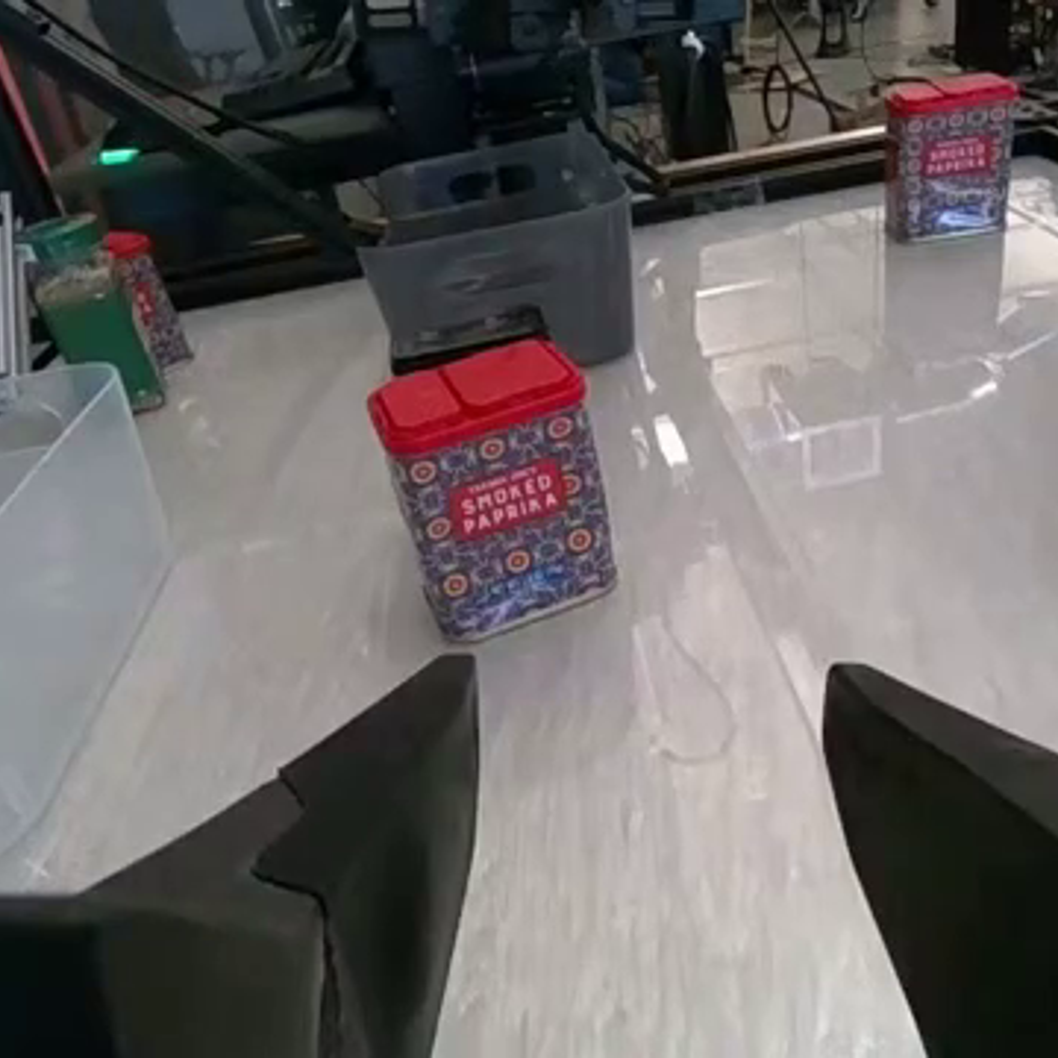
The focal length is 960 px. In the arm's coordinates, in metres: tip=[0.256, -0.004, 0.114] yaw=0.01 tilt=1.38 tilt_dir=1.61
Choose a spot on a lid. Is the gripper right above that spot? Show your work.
Lid: at (442, 407)
Going straight down, the gripper lands: below the image
Offset right in the image ≈ -0.059 m
Offset up in the image ≈ 0.194 m
Image right, in the arm's axes = (cos(yaw), sin(yaw)) = (cos(0.01), sin(0.01)) = (1.000, 0.010)
Image up, in the arm's axes = (-sin(yaw), cos(yaw)) = (-0.010, 1.000)
Move = offset right * image right + offset up * image up = -0.059 * (1.000, 0.010) + 0.194 * (-0.010, 1.000) = (-0.061, 0.193) m
New position = tip + move = (0.256, -0.004) + (-0.061, 0.193) = (0.195, 0.189) m
Length of the move = sqrt((-0.061)^2 + 0.193^2) = 0.202 m
Lined up (within 0.02 m)? 0.202 >= 0.02, so no
